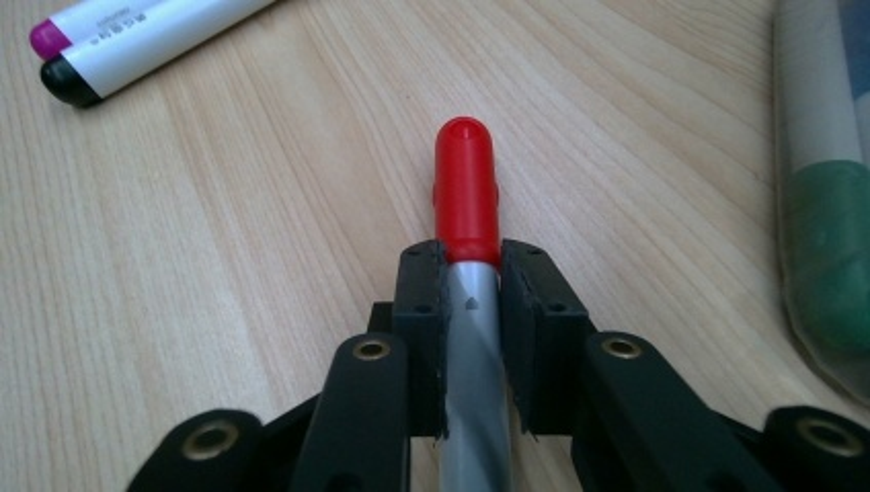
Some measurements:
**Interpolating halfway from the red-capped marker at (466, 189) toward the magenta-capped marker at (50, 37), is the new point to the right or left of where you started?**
left

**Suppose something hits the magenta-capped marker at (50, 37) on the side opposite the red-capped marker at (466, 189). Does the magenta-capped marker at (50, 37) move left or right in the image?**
right

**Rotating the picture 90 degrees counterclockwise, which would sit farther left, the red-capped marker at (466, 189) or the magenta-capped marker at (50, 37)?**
the magenta-capped marker

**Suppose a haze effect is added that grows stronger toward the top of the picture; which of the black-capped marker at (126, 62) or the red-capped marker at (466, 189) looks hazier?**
the black-capped marker

